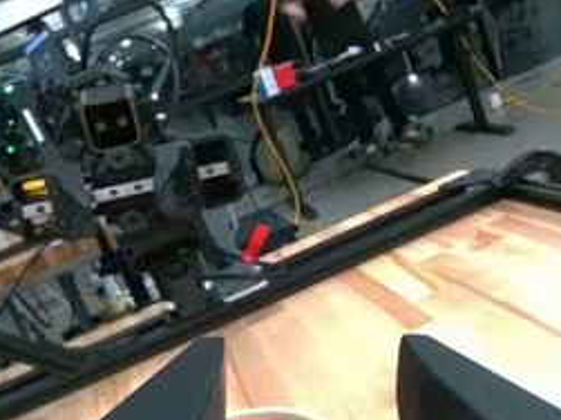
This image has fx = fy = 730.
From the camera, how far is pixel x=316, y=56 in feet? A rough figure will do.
Maybe 13ft.

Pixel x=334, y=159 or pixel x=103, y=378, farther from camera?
pixel x=334, y=159

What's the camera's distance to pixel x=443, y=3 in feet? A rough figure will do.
The camera is 14ft from pixel x=443, y=3.

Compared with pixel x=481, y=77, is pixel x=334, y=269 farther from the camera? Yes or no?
No.

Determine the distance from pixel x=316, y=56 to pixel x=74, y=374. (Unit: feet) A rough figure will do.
The distance is about 11ft.

